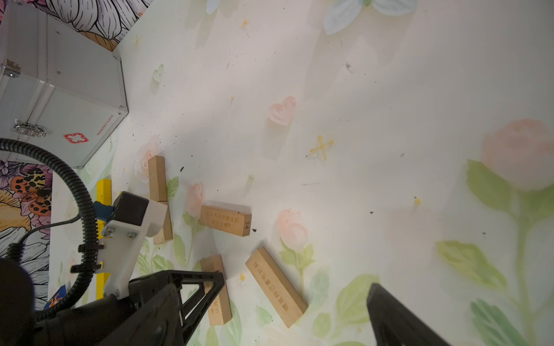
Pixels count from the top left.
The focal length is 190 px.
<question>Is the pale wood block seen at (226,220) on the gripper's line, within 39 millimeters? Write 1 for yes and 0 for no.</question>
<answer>0</answer>
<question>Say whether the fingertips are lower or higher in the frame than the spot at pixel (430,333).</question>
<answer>higher</answer>
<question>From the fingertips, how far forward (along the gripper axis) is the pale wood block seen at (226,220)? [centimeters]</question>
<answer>13.5</answer>
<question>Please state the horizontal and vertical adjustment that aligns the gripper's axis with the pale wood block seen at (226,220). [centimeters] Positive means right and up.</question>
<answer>[-5.9, -6.3]</answer>
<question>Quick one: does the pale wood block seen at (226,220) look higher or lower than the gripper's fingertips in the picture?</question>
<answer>higher</answer>
